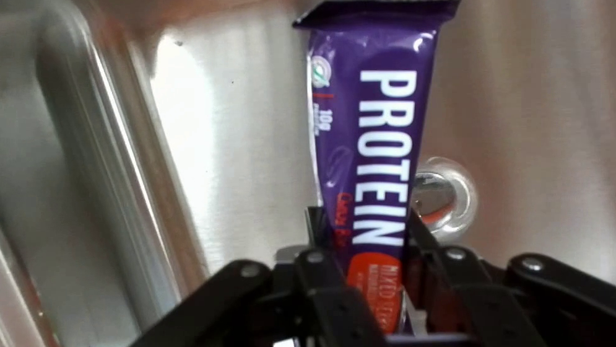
the point at <563, 148> z-depth ... 11 inches
viewer distance to the point at <597, 48> ... 11 inches
the point at <220, 225> z-depth ... 13 inches
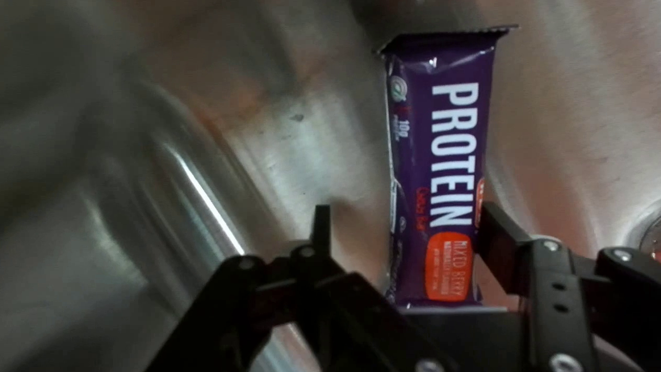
the point at <27, 157> z-depth ... 7 inches
viewer distance to the point at <22, 245> ... 8 inches
the point at <544, 342> z-depth ... 3 inches
